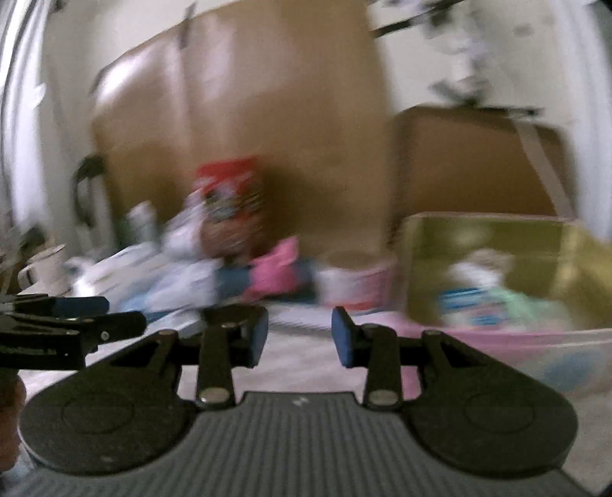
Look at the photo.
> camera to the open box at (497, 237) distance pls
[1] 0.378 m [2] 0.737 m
1
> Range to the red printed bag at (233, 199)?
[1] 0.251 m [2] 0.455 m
2
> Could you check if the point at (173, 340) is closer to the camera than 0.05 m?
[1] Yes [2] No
2
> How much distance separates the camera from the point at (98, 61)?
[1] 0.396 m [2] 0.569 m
2
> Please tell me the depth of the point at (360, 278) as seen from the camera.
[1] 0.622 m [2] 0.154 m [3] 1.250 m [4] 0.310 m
4
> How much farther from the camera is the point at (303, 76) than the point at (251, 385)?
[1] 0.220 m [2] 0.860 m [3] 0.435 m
1
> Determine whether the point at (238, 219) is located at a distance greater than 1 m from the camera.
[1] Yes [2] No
2
